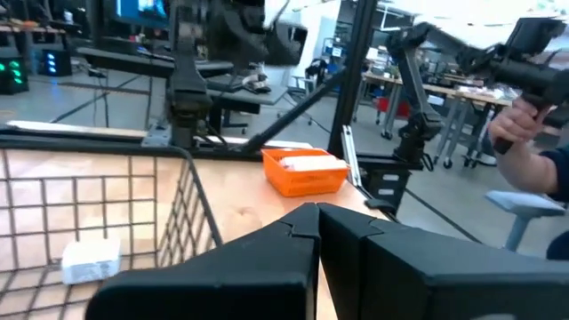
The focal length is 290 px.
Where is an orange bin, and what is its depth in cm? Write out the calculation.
Pixel: (297, 183)
Opposite edges: (265, 172), (348, 172)
Span in the image = 348 − 265 = 83 px
True span ≈ 16.3 cm
Depth = focal length × true span / span in the image = 290 × 16.3 / 83 = 57.0 cm
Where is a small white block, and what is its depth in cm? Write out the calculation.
Pixel: (92, 257)
Opposite edges: (89, 241), (92, 281)
Span in the image = √((92 − 89)² + (281 − 241)²) = 40 px
True span ≈ 4.0 cm
Depth = focal length × true span / span in the image = 290 × 4.0 / 40 = 29.0 cm
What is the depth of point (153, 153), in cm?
59.2
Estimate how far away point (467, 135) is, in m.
3.838
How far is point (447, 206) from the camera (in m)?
2.710
